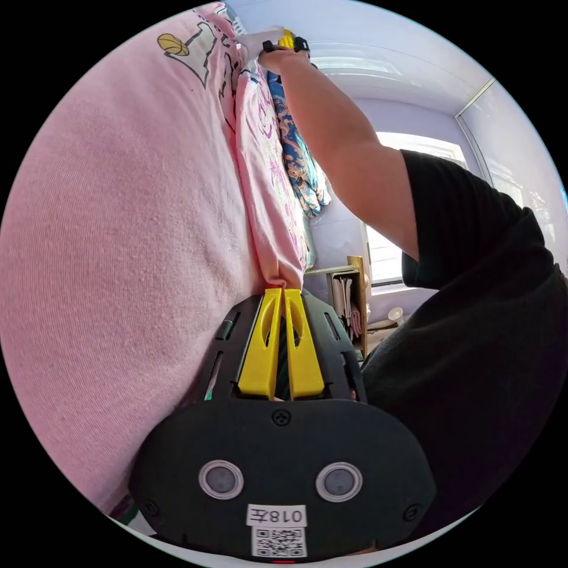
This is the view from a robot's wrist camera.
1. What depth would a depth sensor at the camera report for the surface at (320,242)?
1.47 m
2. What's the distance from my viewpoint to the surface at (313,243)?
1.41 m
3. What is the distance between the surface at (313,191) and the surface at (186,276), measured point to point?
1.04 m
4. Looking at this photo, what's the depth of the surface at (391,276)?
1.68 m
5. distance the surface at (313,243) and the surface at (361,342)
0.92 m
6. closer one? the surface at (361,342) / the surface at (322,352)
the surface at (322,352)
